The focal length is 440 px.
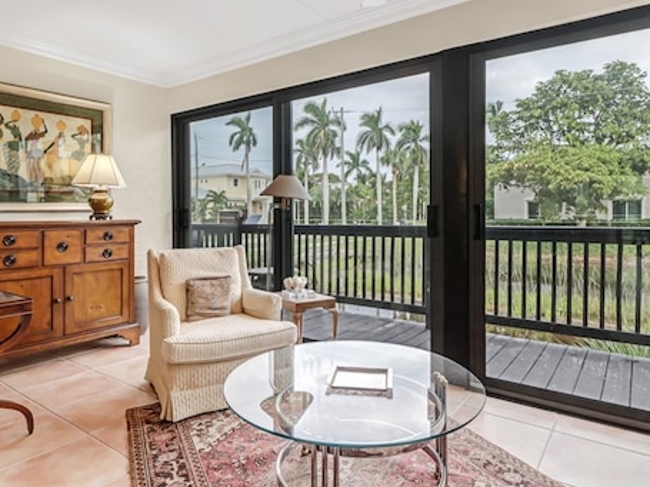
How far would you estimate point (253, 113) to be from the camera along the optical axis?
400 cm

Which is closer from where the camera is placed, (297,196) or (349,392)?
(349,392)

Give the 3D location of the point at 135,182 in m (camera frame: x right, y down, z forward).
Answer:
(-1.85, -0.60, 4.29)

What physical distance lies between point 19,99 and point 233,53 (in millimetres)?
1728

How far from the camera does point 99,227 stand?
11.4 feet

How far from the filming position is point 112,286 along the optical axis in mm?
3597

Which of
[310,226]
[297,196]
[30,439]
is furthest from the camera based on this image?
[310,226]

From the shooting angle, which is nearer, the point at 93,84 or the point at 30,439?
the point at 30,439

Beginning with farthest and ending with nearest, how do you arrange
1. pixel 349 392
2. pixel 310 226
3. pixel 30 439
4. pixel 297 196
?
pixel 310 226
pixel 297 196
pixel 30 439
pixel 349 392

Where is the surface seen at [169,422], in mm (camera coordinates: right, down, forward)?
(-818, 936, 2371)

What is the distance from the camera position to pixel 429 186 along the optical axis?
2927 mm

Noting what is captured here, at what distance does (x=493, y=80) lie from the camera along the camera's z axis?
2675 mm

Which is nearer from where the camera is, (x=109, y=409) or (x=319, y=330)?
(x=109, y=409)

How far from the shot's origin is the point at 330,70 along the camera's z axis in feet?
10.8

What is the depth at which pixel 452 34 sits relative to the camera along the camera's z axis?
2.72 meters

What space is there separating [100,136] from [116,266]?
1.27 metres

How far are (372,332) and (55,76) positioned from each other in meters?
3.37

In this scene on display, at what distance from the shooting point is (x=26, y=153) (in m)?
3.54

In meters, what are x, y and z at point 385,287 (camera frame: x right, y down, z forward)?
(0.46, 0.33, 3.39)

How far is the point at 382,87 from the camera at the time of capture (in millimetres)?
3171

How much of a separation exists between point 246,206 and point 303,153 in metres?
0.85

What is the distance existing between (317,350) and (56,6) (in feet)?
9.37

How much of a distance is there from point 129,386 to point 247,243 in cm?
165
